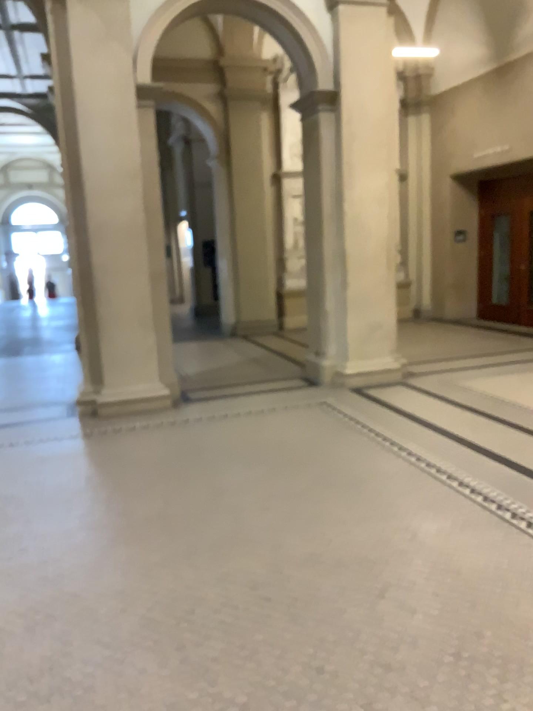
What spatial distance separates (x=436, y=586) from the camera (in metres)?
2.75

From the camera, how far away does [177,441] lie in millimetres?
4949

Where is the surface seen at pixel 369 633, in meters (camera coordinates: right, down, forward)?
(0.42, 1.16, 2.44)

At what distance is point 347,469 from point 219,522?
1117mm

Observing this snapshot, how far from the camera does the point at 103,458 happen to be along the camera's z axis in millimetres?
4641

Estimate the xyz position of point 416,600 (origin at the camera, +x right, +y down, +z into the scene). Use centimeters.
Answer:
(67, 111, 265)

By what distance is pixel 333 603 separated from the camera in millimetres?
2660

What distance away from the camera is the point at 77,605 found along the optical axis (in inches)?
107

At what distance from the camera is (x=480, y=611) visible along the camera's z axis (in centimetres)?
255

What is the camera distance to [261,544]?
3.22 metres

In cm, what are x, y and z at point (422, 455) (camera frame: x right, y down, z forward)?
(114, 79, 439)

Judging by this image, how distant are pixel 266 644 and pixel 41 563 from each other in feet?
4.44

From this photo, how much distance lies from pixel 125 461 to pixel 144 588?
71.7 inches

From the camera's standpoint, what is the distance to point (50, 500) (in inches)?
154

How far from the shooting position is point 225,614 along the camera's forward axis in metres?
2.62

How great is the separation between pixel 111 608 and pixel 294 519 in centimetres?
119

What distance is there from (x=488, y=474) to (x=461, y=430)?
0.90 meters
